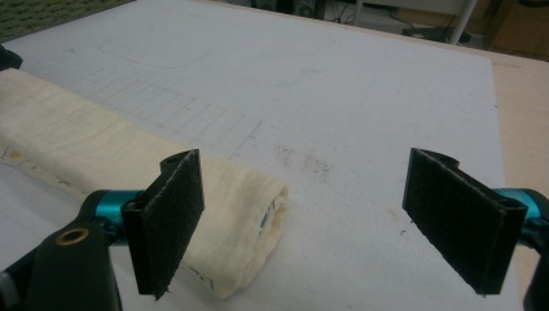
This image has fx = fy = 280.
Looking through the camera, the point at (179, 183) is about 0.084 m away.
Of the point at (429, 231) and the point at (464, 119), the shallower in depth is the point at (429, 231).
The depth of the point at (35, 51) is 0.361 m.
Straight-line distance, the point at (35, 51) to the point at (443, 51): 0.538 m.
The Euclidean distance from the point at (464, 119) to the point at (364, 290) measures 0.204 m.
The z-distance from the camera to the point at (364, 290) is 0.153 m.
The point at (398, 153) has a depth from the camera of 0.231 m.
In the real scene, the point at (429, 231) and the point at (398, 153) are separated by 0.156 m, point to point.
